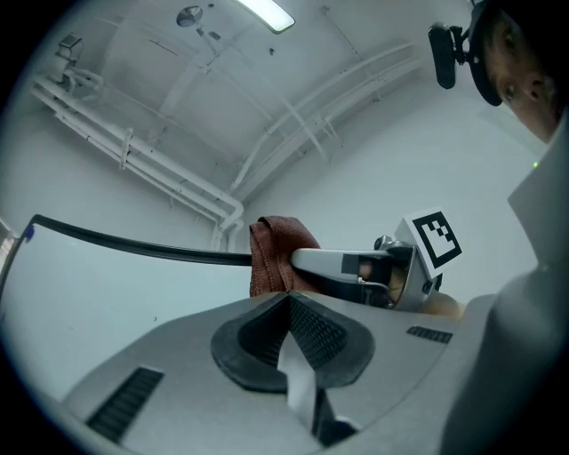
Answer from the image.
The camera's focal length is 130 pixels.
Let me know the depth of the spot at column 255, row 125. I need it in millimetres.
1513 millimetres
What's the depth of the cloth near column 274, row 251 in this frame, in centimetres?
16.4 centimetres
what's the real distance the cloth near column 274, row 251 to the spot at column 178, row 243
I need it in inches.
54.4 inches
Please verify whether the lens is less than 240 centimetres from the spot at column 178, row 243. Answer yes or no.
Yes
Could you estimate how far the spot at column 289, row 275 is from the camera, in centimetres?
15.2 centimetres
